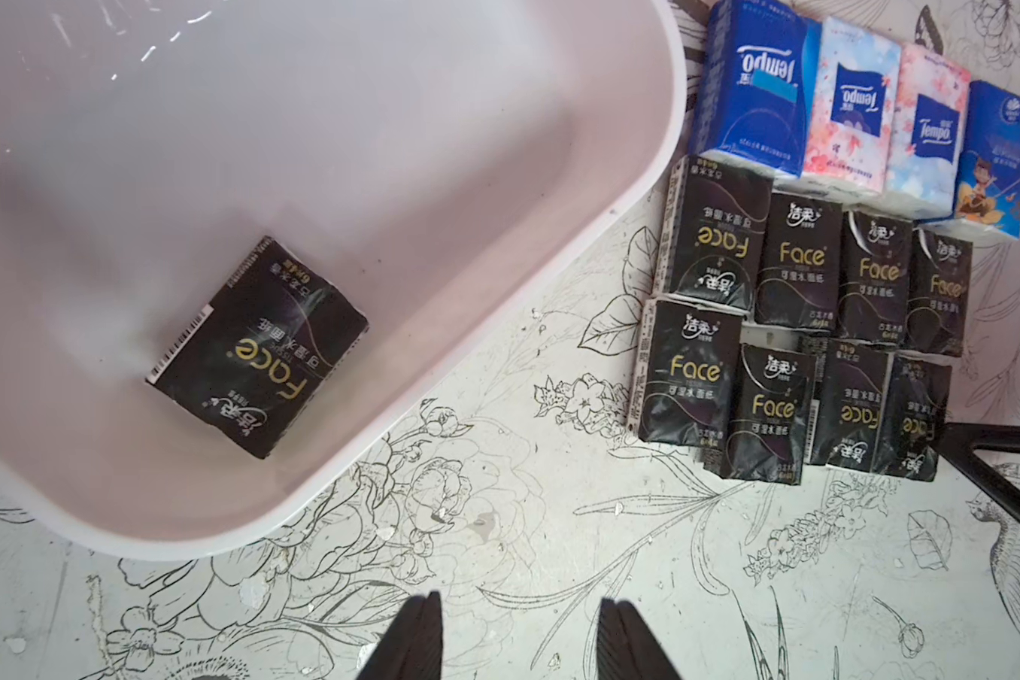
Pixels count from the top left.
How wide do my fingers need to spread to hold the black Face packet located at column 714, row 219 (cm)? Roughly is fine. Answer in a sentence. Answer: Edge to edge, the black Face packet located at column 714, row 219 spans 5 cm.
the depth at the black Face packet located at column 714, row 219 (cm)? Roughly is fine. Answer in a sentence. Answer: Seen from the camera, the black Face packet located at column 714, row 219 lies at a depth of 24 cm.
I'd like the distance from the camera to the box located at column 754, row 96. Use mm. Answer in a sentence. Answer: In this image, the depth of the box located at column 754, row 96 is roughly 231 mm.
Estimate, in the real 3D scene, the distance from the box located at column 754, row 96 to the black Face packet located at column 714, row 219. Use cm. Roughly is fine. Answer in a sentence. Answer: Going straight from the box located at column 754, row 96 to the black Face packet located at column 714, row 219 covers 5 cm.
